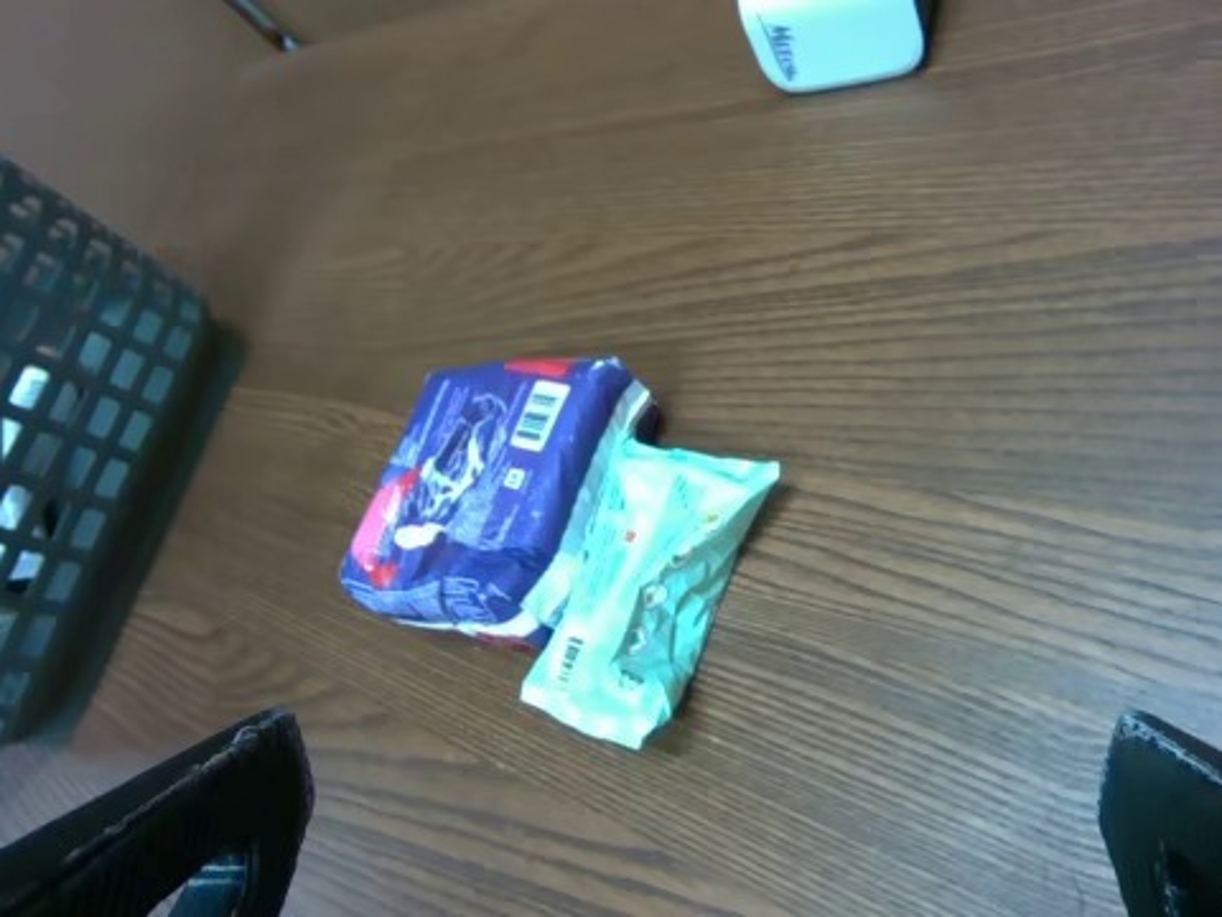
Input: From the camera's angle, does the purple packet @ (467, 543) head right if it's pushed at the teal packet @ (683, 497)?
Output: yes
Input: If this photo were mirrored horizontally, which would appear on the left, the purple packet @ (467, 543) or the teal packet @ (683, 497)?
Output: the teal packet
